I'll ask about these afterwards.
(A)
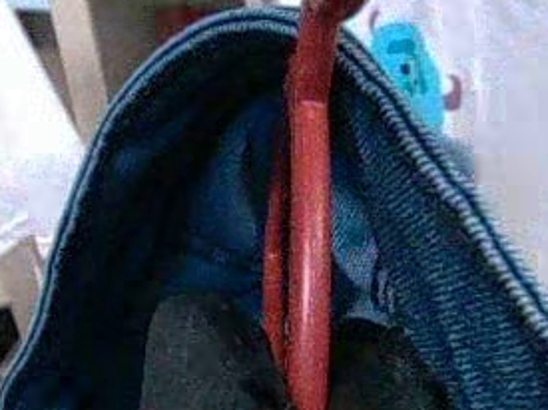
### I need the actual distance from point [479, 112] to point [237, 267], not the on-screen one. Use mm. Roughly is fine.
422 millimetres

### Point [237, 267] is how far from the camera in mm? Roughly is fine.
129 millimetres

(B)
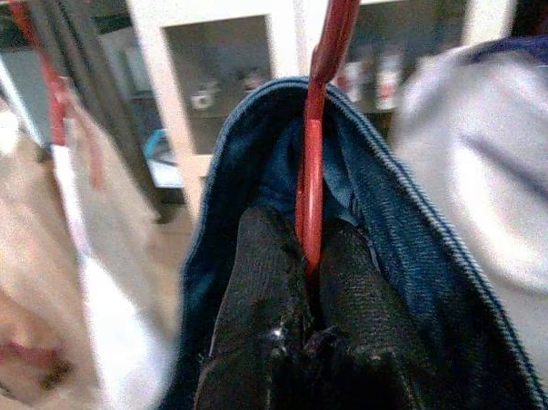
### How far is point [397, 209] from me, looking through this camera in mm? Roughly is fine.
83 millimetres

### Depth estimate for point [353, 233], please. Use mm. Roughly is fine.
88 millimetres

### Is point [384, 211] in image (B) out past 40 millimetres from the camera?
yes

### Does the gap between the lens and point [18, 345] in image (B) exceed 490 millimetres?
no

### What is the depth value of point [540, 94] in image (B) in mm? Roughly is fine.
230 millimetres

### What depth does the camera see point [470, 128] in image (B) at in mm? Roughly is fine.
280 millimetres

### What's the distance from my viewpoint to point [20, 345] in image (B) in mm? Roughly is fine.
313 millimetres

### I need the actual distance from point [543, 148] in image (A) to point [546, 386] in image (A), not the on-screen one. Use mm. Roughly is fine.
440 millimetres

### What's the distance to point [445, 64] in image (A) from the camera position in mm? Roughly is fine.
533 millimetres

